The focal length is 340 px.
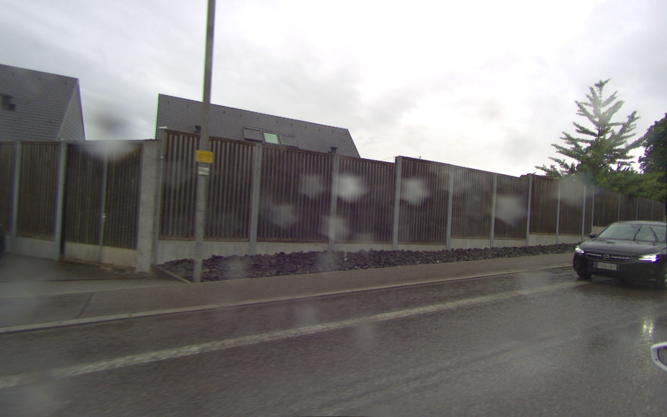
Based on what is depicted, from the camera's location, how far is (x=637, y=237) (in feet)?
26.1

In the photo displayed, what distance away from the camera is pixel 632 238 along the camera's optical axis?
796cm

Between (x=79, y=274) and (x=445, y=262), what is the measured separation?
9.62 m

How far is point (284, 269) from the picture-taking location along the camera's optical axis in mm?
7384

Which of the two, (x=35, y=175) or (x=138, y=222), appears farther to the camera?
(x=35, y=175)

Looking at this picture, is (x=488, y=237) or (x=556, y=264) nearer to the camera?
(x=556, y=264)

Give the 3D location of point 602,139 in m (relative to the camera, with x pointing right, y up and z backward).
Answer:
(16.87, 4.36, -21.66)

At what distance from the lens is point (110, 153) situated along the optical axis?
838 centimetres

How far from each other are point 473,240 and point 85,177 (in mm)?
12404

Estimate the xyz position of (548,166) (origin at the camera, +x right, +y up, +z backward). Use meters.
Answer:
(14.83, 3.00, -23.92)

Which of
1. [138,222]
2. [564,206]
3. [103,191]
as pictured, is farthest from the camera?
[564,206]

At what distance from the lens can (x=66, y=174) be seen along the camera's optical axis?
8768 mm

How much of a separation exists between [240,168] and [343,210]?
10.5ft

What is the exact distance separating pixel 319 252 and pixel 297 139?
63.6 feet

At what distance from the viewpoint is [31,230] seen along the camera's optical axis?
9.08m

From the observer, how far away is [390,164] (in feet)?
35.9

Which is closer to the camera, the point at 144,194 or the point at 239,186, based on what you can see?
the point at 144,194

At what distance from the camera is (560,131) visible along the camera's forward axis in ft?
74.3

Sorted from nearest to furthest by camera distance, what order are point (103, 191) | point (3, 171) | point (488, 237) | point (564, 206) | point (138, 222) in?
point (138, 222)
point (103, 191)
point (3, 171)
point (488, 237)
point (564, 206)

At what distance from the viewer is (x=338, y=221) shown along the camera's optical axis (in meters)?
10.2

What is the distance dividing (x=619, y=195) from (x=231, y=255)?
74.9 feet

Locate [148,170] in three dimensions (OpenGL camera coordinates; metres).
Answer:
(-4.32, 0.91, -7.87)

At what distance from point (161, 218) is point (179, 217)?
403 millimetres
